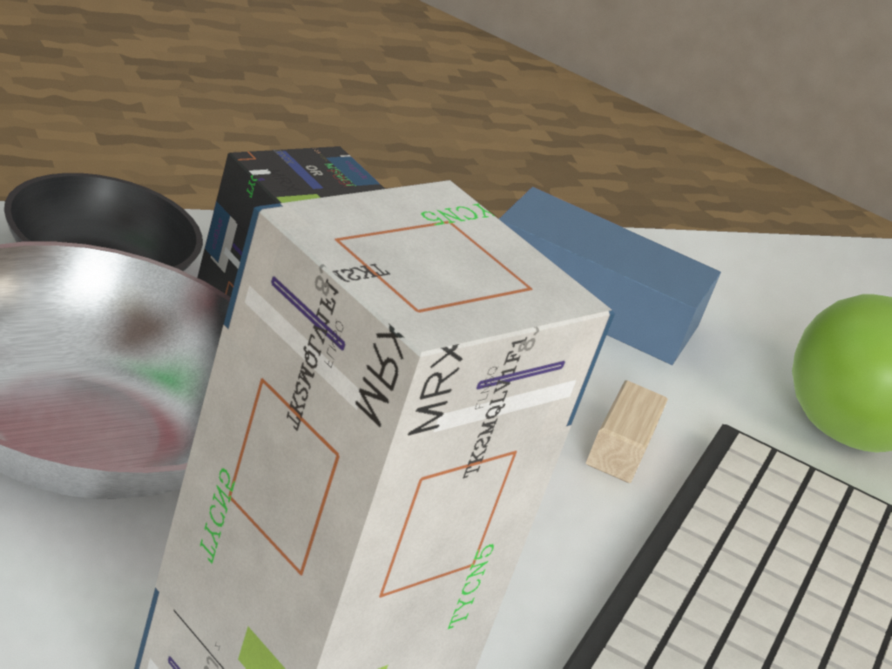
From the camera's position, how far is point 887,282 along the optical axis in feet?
3.43

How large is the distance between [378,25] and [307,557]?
284.5 cm

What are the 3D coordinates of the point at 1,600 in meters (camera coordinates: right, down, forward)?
(-0.153, 0.092, 0.613)

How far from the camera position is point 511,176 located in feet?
9.41

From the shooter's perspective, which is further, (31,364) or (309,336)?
(31,364)

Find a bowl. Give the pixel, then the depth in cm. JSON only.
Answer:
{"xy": [103, 217], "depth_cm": 83.1}

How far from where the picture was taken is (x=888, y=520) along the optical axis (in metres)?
0.79

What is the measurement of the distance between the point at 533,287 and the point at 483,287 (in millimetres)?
16

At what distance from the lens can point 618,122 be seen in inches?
125.56

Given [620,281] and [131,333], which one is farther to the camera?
[620,281]

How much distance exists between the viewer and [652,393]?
81.5 centimetres

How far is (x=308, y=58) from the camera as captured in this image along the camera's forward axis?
9.956 feet

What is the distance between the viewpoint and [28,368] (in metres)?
0.72

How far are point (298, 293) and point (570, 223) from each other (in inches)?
18.15

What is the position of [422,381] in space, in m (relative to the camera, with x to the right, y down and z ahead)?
(-0.006, 0.011, 0.438)

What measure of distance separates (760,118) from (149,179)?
3.980 ft

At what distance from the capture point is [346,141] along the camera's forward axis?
2.80 metres

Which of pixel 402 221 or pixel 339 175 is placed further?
pixel 339 175
